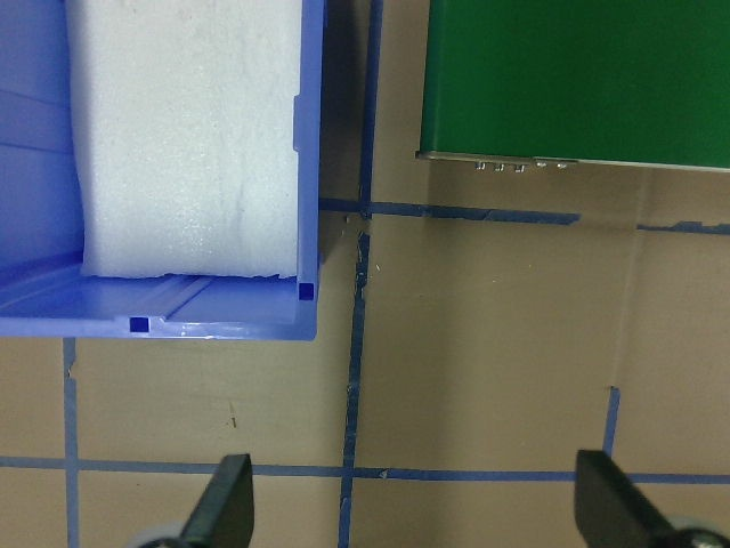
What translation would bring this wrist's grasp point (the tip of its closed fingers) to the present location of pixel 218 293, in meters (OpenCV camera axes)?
(-0.117, -0.045, 0.209)

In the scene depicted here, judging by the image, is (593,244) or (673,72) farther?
(593,244)

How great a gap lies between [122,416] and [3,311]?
0.576 feet

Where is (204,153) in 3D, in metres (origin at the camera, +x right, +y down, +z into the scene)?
(-0.120, -0.090, 0.389)

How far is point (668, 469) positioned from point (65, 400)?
553mm

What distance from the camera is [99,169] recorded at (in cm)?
38.4

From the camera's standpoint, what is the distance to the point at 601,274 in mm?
465

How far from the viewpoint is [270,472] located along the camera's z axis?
0.472 m

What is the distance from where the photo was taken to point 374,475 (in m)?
0.481

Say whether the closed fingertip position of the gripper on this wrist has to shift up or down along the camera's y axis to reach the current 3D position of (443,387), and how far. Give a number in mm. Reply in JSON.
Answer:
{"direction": "down", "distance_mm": 42}

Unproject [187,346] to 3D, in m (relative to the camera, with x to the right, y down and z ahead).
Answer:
(-0.153, 0.060, 0.448)

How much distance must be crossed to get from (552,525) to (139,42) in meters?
0.542

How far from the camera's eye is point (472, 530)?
1.634ft

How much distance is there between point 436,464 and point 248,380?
0.187 m

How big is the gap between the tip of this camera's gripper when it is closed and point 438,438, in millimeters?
336

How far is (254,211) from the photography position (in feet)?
1.308

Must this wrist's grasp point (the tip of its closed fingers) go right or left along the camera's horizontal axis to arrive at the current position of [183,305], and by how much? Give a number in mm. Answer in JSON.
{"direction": "left", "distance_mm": 130}

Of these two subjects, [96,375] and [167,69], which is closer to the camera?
[167,69]

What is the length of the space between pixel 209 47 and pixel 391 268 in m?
0.219

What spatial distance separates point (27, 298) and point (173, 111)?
160mm

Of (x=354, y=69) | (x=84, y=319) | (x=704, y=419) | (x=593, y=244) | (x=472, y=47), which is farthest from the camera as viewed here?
(x=704, y=419)

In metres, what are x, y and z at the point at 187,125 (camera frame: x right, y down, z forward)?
(-0.131, -0.110, 0.385)

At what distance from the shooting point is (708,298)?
1.566 feet

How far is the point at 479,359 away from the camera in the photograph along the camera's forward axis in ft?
1.541

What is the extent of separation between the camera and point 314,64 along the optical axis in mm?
289

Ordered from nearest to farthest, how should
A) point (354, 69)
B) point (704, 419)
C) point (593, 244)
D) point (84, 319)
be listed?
point (84, 319) → point (354, 69) → point (593, 244) → point (704, 419)

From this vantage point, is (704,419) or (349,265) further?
(704,419)
